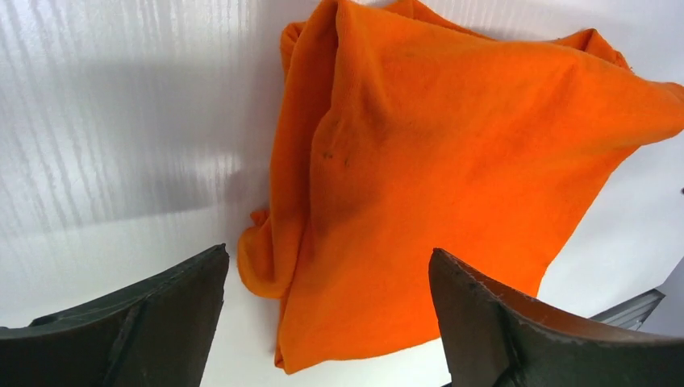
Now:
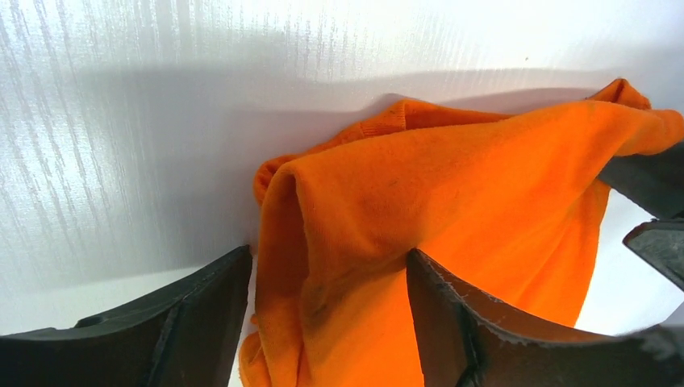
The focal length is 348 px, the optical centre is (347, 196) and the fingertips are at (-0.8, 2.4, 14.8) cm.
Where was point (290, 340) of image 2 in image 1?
[297, 207]
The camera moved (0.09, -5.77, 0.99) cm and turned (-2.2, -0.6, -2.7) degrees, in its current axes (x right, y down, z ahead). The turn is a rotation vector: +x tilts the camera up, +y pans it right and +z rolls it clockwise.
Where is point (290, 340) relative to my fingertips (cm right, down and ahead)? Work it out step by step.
In image 1: (297, 207)
Lens distortion: small
Corrected for the turn = (297, 207) rotated by (2.2, 0.6, 2.7) degrees = (301, 191)
Shift in y = 191 − 340 = -149 px
Pixels from centre = 191 − 196 = -5 px
Depth = (focal length × move down − pixels from centre × move ahead) / shift = (348 × (-5.77) − (-5) × 0.99) / (-149) = (-2007.96 − (-4.95)) / (-149) = -2003.01 / (-149) = 13.4 cm
Right of the camera = (x − centre x) × depth / focal length = (290 − 347) × 13.4 / 348 = -2.2 cm
Down from the camera = (y − centre y) × depth / focal length = (340 − 196) × 13.4 / 348 = 5.5 cm
Offset = (right, down, depth) − fingertips = (-2.2, 5.5, 13.4) − (-0.8, 2.4, 14.8) = (-1.4, 3.1, -1.4) cm
Would closing now pinch that exact spot? maybe
